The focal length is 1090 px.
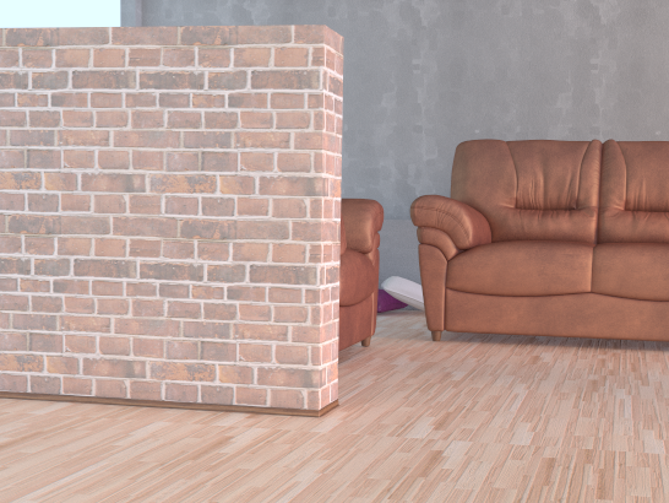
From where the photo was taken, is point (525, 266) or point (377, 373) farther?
point (525, 266)

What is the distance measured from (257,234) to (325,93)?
1.39ft

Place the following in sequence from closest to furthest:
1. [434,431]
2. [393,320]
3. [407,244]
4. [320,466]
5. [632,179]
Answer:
1. [320,466]
2. [434,431]
3. [632,179]
4. [393,320]
5. [407,244]

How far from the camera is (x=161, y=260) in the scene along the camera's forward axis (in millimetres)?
3091

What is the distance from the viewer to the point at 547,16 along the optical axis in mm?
6372

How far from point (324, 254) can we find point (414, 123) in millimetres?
3716

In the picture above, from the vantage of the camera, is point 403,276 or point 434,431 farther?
point 403,276

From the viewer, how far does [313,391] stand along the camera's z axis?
2986 millimetres

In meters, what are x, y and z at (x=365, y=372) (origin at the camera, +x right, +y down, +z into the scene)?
(0.11, 0.43, 3.86)

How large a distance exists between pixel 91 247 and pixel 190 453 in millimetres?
866

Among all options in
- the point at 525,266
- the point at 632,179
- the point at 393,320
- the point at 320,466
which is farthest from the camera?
the point at 393,320

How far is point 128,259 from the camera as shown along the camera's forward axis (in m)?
3.12

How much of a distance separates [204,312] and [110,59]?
745mm

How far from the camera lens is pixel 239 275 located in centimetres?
303

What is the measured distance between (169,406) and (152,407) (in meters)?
0.05

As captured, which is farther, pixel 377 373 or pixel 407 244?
pixel 407 244

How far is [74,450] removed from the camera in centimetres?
253

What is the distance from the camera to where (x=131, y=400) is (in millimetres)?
3126

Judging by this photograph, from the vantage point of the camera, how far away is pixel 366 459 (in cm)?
247

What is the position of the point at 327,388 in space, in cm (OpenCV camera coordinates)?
(-2, 39, 307)

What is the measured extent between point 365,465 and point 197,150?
109 centimetres

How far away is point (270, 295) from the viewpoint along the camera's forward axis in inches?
119

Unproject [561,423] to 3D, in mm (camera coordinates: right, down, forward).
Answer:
(623, 471, 2924)
